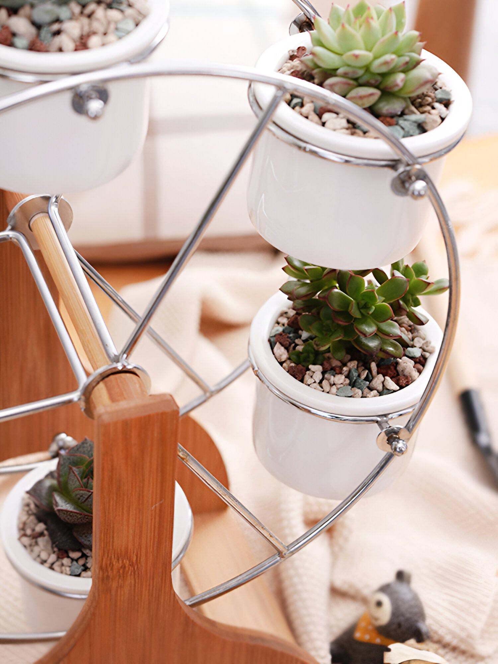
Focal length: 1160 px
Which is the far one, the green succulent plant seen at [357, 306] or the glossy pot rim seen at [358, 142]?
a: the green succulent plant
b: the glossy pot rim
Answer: a
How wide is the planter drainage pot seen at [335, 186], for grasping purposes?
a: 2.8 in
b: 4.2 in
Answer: a
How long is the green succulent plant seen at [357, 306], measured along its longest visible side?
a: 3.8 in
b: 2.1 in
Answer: b
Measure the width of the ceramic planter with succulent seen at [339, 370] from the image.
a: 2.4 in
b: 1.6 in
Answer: a
